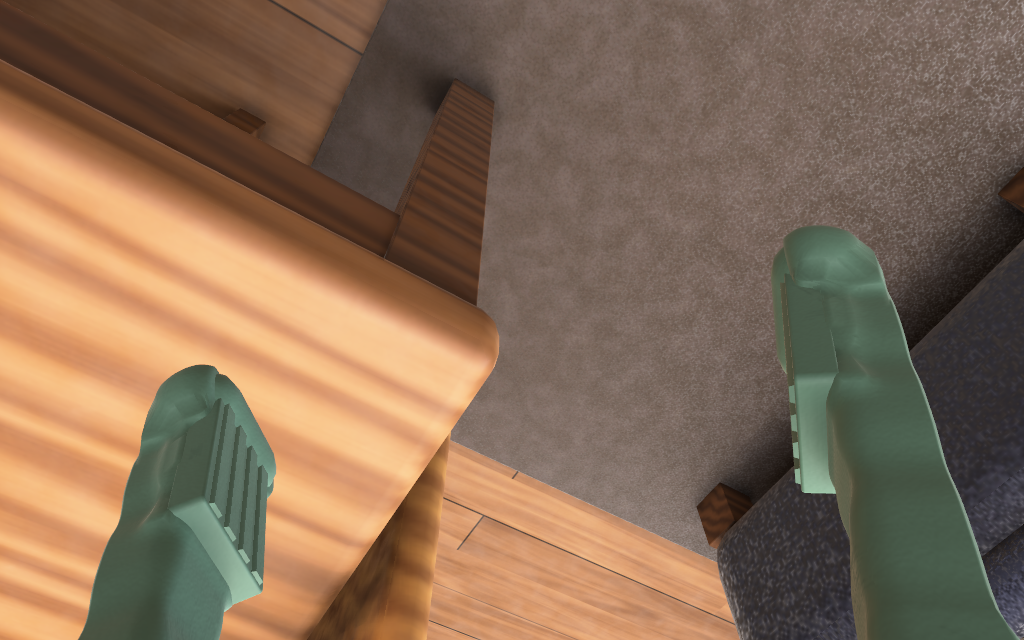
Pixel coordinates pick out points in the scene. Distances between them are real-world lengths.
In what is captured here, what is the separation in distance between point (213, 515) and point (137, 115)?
0.42 meters

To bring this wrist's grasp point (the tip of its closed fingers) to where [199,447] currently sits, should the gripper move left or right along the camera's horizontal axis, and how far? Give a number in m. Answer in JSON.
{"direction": "left", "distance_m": 0.050}

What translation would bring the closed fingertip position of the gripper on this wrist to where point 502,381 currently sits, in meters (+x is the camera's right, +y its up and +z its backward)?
(-0.017, -0.109, -1.183)

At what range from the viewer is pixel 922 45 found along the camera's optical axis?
103.4 cm

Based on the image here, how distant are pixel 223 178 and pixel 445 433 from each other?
0.672ft

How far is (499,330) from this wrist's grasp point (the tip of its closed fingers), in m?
1.13

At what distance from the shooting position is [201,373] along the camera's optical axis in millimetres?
128

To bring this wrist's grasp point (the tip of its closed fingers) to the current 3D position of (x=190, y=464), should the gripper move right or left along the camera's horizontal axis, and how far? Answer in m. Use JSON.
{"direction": "left", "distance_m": 0.050}

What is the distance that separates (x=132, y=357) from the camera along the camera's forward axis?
0.41 meters

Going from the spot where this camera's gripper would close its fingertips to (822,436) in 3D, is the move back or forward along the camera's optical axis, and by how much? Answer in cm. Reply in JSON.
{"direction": "back", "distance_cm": 3.9}

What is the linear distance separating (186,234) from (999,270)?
111.3 centimetres

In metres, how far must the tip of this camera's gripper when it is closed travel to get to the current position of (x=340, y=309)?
0.28

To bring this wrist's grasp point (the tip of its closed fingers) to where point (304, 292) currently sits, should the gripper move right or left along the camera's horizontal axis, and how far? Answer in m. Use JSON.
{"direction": "left", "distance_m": 0.116}

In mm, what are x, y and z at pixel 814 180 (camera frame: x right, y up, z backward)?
(493, 227, -1133)

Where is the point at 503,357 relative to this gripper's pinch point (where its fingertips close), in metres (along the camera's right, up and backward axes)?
(-0.014, -0.062, -1.157)

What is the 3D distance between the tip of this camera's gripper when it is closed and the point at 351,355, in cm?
29.4

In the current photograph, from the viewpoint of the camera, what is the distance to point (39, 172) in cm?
35.9

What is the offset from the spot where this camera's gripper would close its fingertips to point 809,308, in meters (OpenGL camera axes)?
(0.047, 0.010, 0.030)

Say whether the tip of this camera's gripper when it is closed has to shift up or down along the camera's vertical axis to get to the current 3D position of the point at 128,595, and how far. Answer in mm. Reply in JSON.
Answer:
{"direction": "down", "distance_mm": 28}

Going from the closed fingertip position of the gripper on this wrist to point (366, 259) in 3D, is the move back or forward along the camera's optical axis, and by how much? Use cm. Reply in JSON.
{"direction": "forward", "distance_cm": 28.2}
